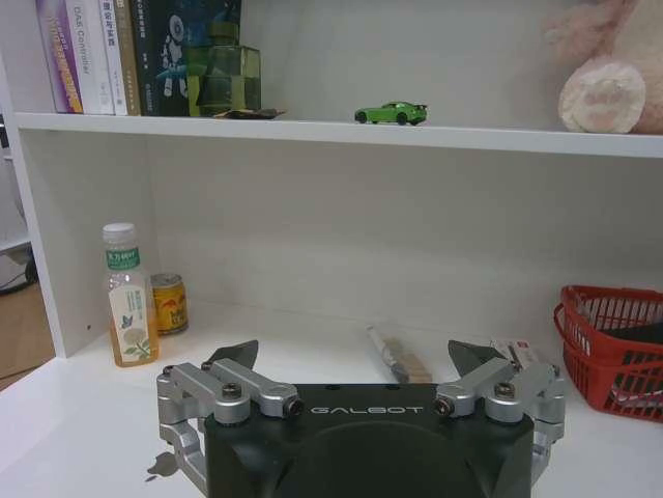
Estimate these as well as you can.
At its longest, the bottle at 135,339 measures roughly 205 millimeters.
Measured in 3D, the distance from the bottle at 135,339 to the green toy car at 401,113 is 468 millimeters.
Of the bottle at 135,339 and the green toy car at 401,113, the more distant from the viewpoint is the bottle.
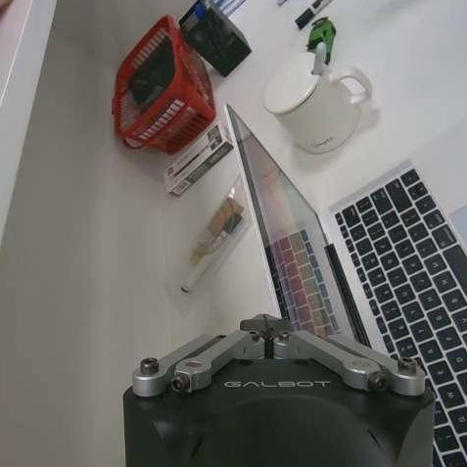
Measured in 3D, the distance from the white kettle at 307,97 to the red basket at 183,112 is 293 millimeters.
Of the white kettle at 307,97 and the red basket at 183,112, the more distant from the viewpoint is the red basket.
